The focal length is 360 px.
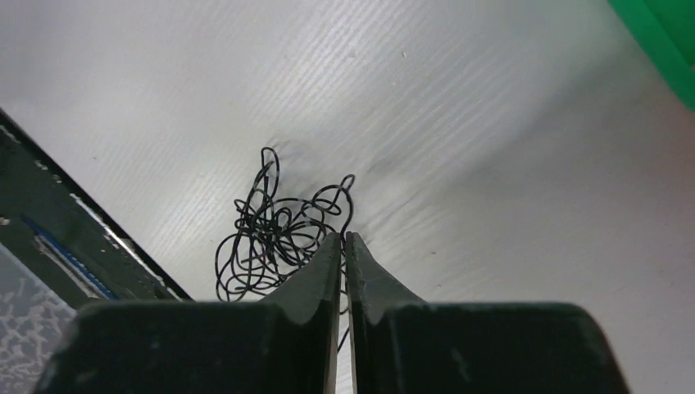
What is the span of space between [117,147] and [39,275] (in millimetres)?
179

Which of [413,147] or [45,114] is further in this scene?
[45,114]

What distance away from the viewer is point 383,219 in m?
0.191

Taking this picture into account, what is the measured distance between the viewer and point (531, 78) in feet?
0.476

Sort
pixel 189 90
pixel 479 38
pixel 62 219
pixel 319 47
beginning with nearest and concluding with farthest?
1. pixel 479 38
2. pixel 319 47
3. pixel 189 90
4. pixel 62 219

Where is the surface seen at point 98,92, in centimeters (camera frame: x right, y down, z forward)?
(-15.2, -6.5, 21.7)

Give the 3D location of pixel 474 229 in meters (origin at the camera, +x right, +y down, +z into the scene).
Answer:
(0.065, 0.016, 0.178)

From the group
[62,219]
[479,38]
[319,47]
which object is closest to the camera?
[479,38]

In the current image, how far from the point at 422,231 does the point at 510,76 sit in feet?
0.276

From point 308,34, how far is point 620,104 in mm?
135

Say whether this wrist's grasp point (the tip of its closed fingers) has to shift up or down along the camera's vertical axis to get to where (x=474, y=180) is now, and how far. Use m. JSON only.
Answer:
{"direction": "up", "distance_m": 0.025}

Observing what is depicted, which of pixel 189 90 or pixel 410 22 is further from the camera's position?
pixel 189 90

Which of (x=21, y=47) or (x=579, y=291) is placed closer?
(x=579, y=291)

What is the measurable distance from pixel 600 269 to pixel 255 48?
0.198 metres

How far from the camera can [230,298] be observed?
250 mm

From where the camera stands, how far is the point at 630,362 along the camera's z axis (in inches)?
7.08

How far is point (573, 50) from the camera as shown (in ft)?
0.451

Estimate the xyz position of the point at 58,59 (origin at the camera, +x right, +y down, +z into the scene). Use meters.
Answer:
(-0.177, -0.085, 0.216)

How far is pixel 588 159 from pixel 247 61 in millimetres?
165

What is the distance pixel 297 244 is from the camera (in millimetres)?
214

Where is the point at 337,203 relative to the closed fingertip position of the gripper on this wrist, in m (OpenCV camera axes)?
(-0.003, -0.014, 0.046)

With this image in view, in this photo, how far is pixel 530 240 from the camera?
0.563ft

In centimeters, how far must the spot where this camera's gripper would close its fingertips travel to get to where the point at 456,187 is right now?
6.4

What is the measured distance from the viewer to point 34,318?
34.4 cm

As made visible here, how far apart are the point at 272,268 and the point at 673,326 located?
0.211 meters

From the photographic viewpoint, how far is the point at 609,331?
6.96 inches

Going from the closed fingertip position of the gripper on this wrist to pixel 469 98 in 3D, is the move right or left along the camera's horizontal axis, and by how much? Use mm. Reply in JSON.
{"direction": "right", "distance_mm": 56}
